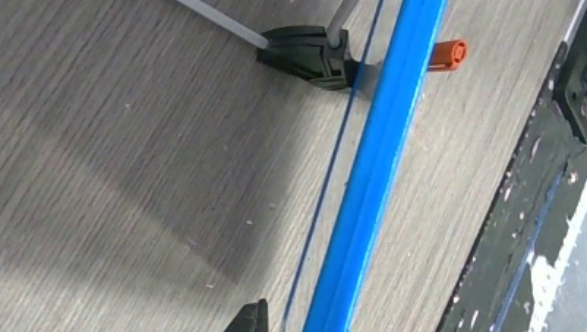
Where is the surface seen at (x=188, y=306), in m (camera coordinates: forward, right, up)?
(0.268, -0.046, -0.061)

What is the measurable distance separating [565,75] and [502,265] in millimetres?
155

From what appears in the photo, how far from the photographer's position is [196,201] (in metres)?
0.27

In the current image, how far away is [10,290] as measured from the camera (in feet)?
0.71

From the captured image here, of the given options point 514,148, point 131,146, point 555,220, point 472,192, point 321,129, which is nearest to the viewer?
point 131,146

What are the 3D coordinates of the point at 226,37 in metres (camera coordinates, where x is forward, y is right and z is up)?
(0.278, -0.029, 0.054)

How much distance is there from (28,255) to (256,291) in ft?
0.36

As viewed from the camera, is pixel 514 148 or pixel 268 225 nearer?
pixel 268 225

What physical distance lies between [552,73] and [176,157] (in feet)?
1.10

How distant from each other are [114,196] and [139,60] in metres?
0.05

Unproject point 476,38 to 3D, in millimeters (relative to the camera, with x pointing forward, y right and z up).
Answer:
(411, 116, 79)

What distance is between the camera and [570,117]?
500mm

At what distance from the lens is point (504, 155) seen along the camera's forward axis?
44.4 centimetres

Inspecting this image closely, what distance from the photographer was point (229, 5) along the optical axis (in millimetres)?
278

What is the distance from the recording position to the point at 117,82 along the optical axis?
0.24 metres

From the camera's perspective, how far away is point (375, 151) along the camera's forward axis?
0.292 ft

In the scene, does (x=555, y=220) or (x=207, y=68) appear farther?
(x=555, y=220)

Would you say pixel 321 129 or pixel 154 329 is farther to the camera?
pixel 321 129

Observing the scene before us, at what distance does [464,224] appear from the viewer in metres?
0.41

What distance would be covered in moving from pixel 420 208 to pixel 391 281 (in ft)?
0.16

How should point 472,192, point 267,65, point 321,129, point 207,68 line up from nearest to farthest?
point 207,68 → point 267,65 → point 321,129 → point 472,192

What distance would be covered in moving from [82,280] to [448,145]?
0.24 metres

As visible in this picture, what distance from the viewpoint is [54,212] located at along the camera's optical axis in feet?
0.75
